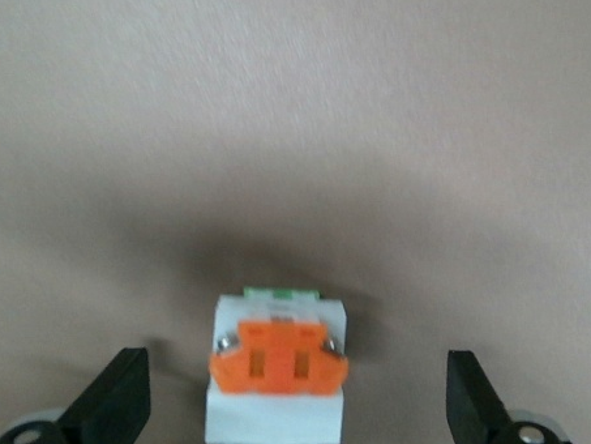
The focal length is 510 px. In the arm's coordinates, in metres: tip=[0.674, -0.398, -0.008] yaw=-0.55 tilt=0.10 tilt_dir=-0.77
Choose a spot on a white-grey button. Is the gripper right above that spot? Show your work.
White-grey button: at (275, 418)
Going straight down, the gripper lands at: (299, 361)
Offset right in the image ≈ -0.008 m
Offset up in the image ≈ -0.002 m
Image right, in the arm's axes = (cos(yaw), sin(yaw)) = (cos(-0.55), sin(-0.55)) = (0.853, -0.523)
Image up, in the arm's axes = (-sin(yaw), cos(yaw)) = (0.523, 0.853)
Move = offset right × image right + offset up × image up = -0.008 × (0.853, -0.523) + (-0.002) × (0.523, 0.853) = (-0.008, 0.002) m
Goal = tip + move = (0.674, -0.398) + (-0.008, 0.002) = (0.666, -0.396) m
Length of the move = √((-0.008)² + 0.002²) = 0.008 m
Lined up (within 0.02 m)? 0.008 < 0.02, so yes
